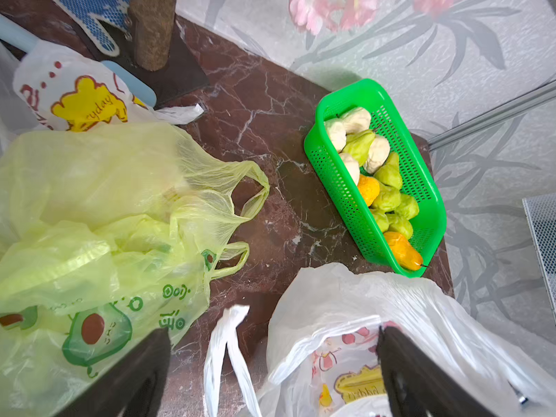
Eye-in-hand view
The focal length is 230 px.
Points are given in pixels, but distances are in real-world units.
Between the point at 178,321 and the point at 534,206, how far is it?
77.7 centimeters

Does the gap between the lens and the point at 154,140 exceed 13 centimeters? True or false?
true

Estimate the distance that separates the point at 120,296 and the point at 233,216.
15.5 centimeters

